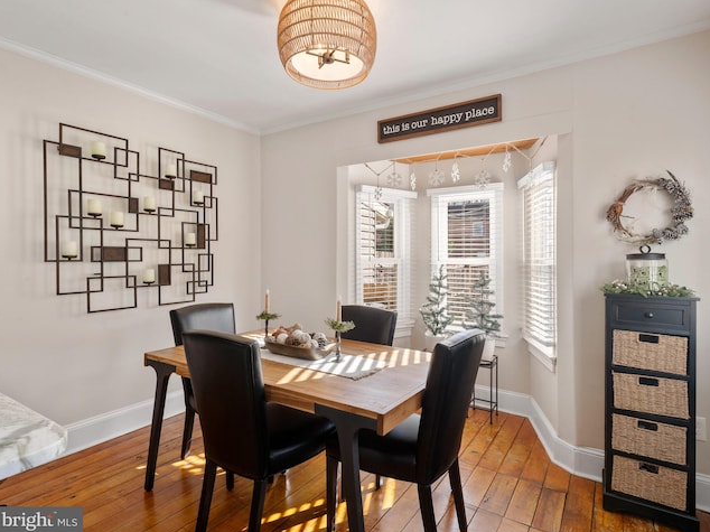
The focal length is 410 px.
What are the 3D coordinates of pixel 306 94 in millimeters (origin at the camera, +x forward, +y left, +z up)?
(3284, 391, 1376)

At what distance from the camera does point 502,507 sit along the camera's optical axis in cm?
222

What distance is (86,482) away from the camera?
8.02ft

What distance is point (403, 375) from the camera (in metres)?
2.01

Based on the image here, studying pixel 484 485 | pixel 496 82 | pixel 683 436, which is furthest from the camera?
pixel 496 82

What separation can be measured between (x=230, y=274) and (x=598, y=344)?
3068 millimetres

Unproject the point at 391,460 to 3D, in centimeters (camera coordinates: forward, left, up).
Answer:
(178, -16, -85)

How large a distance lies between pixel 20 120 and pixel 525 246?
12.4 ft

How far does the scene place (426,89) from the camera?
10.2ft

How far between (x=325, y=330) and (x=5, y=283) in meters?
2.33

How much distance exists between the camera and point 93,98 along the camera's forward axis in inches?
114

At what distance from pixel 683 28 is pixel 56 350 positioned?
429cm

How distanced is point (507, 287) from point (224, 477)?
8.91ft

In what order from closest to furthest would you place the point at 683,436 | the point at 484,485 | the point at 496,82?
the point at 683,436 < the point at 484,485 < the point at 496,82

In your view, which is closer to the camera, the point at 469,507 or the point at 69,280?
the point at 469,507

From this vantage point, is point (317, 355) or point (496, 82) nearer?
point (317, 355)

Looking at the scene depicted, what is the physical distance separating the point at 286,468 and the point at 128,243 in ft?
7.08

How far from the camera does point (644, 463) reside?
6.97 feet

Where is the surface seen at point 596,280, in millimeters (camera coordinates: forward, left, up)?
(2482, -1464, -89)

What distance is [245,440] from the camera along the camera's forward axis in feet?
5.72

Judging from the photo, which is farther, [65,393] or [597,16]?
[65,393]

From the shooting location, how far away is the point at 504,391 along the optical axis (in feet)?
11.8

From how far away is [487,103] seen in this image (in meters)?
2.90
